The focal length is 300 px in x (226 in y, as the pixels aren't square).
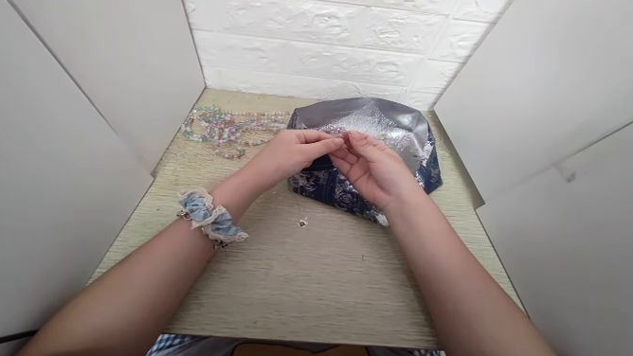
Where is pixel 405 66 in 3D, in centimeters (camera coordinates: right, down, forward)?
(13.2, -21.6, 41.2)

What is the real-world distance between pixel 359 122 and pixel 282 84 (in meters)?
0.153

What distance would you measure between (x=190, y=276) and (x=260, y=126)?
0.838ft

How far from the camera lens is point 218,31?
0.362 m

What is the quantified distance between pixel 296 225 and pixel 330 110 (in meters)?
0.211

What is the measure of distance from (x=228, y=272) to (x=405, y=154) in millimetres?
293

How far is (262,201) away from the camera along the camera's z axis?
36.9 centimetres

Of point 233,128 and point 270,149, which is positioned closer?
point 270,149

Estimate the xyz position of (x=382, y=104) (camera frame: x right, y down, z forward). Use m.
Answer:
(0.097, -0.142, 0.428)

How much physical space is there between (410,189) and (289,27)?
30.4 centimetres

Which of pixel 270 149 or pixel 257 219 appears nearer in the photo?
pixel 270 149

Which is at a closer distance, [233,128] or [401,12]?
[401,12]

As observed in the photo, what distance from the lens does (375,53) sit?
38.8 centimetres

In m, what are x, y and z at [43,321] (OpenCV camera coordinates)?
(-0.190, 0.128, 0.242)

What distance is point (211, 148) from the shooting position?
0.402 metres

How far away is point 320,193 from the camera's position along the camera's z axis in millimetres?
366

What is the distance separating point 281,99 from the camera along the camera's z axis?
48.2 centimetres

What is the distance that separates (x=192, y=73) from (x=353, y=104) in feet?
0.794

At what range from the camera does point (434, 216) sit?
308 millimetres

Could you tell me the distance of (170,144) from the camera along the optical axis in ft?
1.304

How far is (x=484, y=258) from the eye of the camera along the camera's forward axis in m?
0.369
